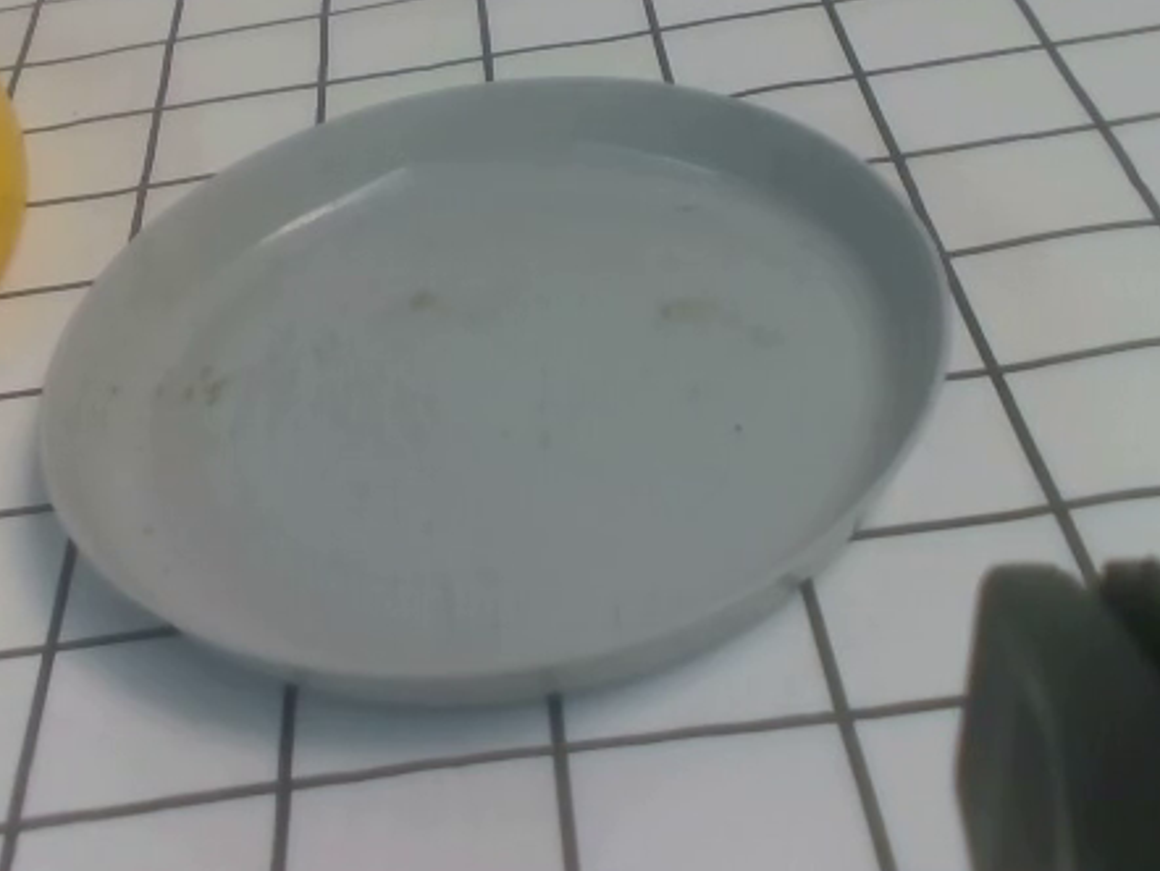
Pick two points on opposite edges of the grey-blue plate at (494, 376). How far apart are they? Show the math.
Physical size ≈ 19.1 cm
Opposite edges: (39, 433), (946, 351)
Size in pixels = √((946 - 39)² + (433 - 351)²) = 911 px
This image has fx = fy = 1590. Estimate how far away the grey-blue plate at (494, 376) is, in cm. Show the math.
Depth = focal length · physical size / size in pixels = 1590 · 19.1 / 911 = 33.3 cm
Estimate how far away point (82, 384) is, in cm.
36.2
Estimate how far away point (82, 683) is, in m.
0.313
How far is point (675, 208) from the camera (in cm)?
39.2
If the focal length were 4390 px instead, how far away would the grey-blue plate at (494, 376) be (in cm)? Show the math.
Depth = focal length · physical size / size in pixels = 4390 · 19.1 / 911 = 92.0 cm
